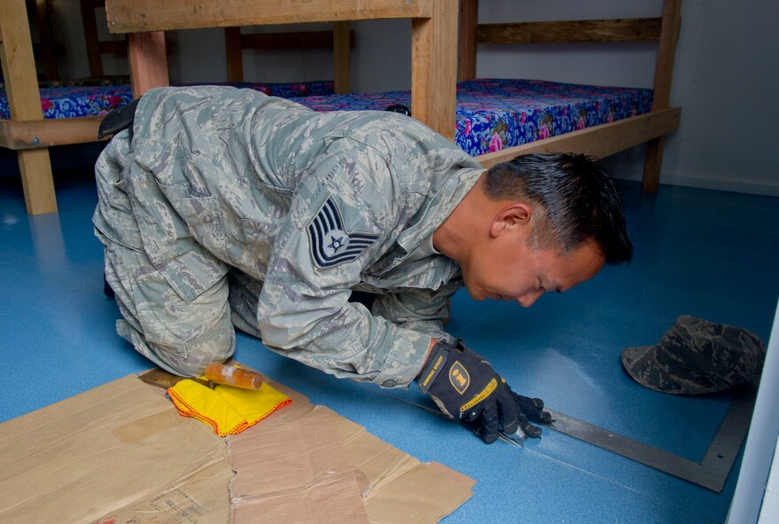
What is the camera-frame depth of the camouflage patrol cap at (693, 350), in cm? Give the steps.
Edge pixels: (623, 349), (758, 379)
Physical span across the view: about 29.4 cm
Span in the image = sqrt((758 - 623)^2 + (379 - 349)^2) = 138 px
Focal length: about 620 px
Depth = focal length * physical span / span in the image = 620 * 29.4 / 138 = 132.1 cm
